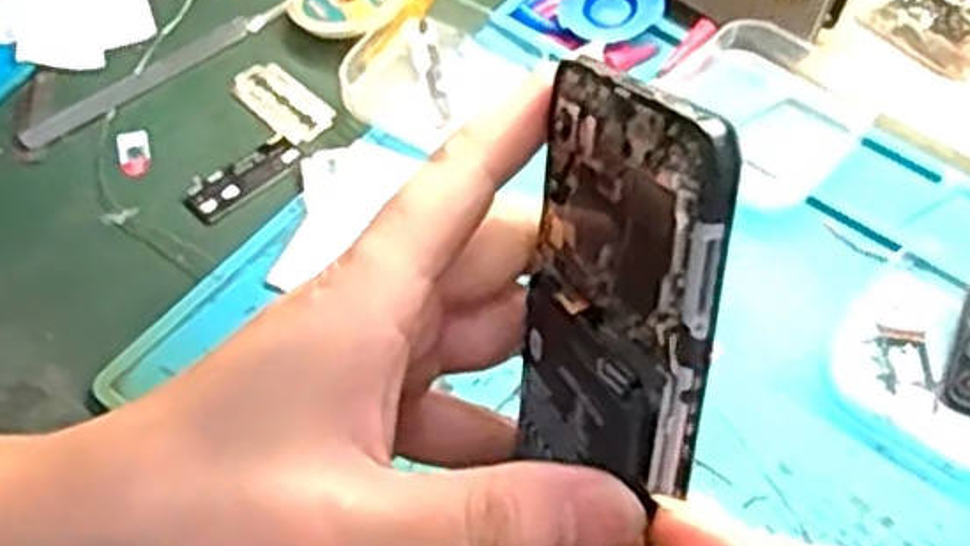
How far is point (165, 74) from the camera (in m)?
0.46
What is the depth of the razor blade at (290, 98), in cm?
44.6
